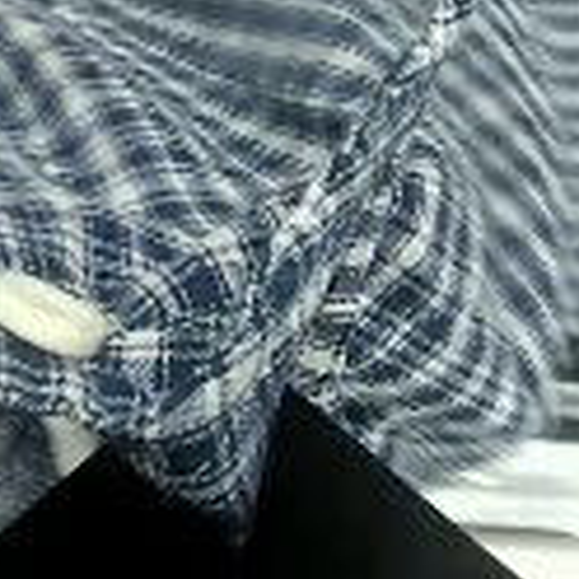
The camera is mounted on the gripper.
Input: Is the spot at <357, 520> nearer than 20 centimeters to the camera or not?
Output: yes
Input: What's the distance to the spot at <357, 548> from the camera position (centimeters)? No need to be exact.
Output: 10 centimeters
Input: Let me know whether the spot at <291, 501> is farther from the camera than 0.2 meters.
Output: no
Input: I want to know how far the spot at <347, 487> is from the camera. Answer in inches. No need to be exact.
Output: 4 inches
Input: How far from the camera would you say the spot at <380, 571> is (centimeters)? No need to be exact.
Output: 10 centimeters
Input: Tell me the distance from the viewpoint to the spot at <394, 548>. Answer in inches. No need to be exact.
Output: 4 inches
